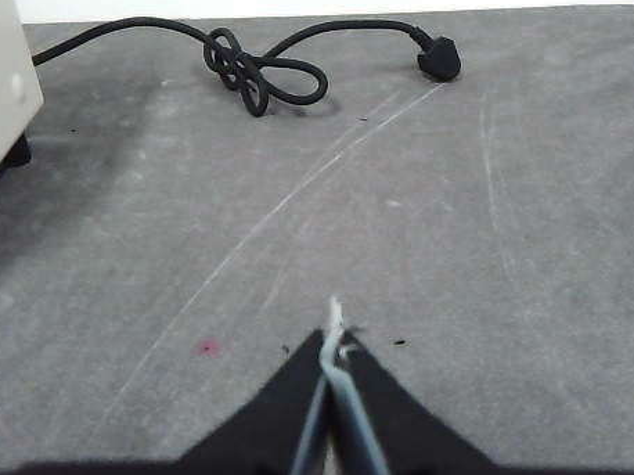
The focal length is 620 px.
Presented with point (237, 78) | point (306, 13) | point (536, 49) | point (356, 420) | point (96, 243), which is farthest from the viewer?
point (306, 13)

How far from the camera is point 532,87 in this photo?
20.57 inches

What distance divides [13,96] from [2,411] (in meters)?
0.21

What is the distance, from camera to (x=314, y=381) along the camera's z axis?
0.336ft

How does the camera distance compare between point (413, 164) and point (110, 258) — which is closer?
point (110, 258)

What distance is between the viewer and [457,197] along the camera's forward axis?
1.268ft

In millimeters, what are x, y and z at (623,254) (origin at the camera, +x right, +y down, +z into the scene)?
(165, 9, 333)

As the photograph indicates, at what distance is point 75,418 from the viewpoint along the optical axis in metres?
0.26

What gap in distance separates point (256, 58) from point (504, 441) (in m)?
0.37

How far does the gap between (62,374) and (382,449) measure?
23.1cm

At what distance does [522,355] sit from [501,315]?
0.087 ft

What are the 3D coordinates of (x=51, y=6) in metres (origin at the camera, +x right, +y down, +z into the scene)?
(-0.293, -0.256, 0.697)

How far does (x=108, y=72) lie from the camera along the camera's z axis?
0.58m

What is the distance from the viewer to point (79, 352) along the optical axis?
289 millimetres

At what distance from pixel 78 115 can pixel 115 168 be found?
0.335 feet

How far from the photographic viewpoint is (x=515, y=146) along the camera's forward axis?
1.440 ft

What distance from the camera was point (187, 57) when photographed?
1.985ft

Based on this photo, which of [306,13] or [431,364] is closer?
[431,364]

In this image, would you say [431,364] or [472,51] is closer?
[431,364]

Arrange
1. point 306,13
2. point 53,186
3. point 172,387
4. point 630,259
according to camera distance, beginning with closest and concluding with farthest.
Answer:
1. point 172,387
2. point 630,259
3. point 53,186
4. point 306,13

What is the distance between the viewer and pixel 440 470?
5.7cm

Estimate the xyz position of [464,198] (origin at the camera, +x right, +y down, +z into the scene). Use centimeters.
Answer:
(9.2, -2.4, 38.5)

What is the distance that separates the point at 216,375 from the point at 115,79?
14.97 inches
